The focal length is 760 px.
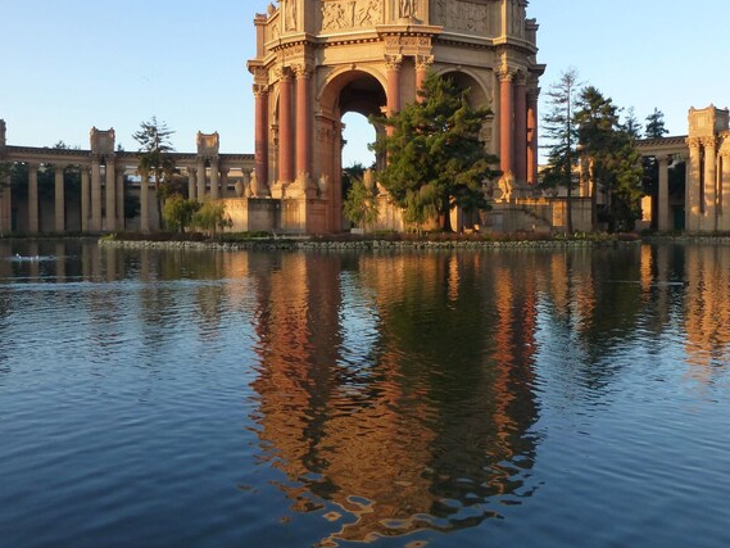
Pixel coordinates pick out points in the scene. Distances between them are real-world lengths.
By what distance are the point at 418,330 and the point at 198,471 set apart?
25.8 ft

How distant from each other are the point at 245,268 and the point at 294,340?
17590 mm

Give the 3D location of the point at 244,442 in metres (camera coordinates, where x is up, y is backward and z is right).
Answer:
(-1.72, -7.90, -1.23)

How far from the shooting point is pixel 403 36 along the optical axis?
57106mm

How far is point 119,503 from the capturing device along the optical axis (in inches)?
251

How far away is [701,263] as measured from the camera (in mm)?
34464

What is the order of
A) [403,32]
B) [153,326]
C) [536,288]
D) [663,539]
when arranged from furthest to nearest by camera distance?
[403,32], [536,288], [153,326], [663,539]

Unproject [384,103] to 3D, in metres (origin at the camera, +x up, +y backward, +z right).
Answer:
(17.07, -74.97, 1.93)

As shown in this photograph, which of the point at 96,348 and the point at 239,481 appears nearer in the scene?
the point at 239,481

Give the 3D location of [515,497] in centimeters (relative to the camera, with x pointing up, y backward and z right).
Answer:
(-185, -632, 125)

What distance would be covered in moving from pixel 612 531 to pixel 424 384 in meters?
4.75

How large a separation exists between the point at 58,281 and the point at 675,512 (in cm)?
2451

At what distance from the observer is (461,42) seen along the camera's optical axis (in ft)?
194

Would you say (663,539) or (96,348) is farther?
(96,348)

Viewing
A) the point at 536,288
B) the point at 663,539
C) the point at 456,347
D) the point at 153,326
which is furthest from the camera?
the point at 536,288

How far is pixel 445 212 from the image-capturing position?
164 ft

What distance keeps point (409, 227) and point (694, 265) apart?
21.1 m

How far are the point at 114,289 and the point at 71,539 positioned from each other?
1846cm

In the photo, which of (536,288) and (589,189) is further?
(589,189)

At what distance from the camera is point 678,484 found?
6.53 metres

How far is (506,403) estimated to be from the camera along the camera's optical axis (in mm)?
9205

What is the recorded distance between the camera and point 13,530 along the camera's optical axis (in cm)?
587

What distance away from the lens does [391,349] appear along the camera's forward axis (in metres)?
12.6
